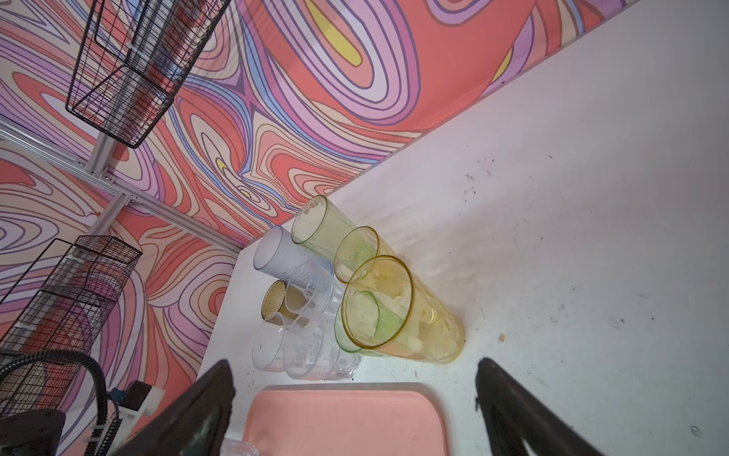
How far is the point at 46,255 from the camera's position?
0.609m

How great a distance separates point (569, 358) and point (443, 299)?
0.133 meters

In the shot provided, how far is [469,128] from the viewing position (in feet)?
1.486

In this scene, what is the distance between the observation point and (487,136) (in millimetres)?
419

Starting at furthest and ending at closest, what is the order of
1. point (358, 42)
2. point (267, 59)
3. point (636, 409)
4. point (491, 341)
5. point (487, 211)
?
point (267, 59) > point (358, 42) > point (487, 211) > point (491, 341) > point (636, 409)

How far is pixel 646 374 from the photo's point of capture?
20.2 cm

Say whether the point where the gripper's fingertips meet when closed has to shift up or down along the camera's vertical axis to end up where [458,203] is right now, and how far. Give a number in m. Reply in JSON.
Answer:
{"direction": "up", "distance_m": 0.085}

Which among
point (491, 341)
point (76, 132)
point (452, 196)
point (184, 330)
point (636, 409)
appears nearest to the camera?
point (636, 409)

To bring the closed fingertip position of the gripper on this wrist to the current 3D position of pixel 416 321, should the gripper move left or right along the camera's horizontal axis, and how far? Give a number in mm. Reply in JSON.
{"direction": "right", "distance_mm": 57}

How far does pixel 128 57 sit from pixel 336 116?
396mm

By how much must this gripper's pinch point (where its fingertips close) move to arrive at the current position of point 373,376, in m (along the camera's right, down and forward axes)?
(0.034, 0.145, 0.264)

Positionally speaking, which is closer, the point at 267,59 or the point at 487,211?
the point at 487,211

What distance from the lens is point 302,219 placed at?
1.411 ft

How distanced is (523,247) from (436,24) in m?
0.361

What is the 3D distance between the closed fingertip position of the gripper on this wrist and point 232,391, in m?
0.043

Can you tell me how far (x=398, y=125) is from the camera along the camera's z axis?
55.9cm

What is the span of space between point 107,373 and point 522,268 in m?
0.920

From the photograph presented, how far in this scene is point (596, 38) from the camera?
36.9 cm

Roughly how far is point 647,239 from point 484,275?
0.143 m

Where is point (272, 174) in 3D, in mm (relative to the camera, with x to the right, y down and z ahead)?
(-214, -135, 705)

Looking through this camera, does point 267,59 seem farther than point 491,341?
Yes

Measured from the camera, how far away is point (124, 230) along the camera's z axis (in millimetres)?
752

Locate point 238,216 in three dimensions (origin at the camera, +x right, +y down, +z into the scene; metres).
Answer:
(-0.375, -0.032, 0.860)

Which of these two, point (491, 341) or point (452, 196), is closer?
point (491, 341)

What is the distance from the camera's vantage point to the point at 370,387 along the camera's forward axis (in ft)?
1.164

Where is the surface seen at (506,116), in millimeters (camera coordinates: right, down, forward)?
(253, -167, 412)

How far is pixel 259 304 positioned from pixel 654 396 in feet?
2.184
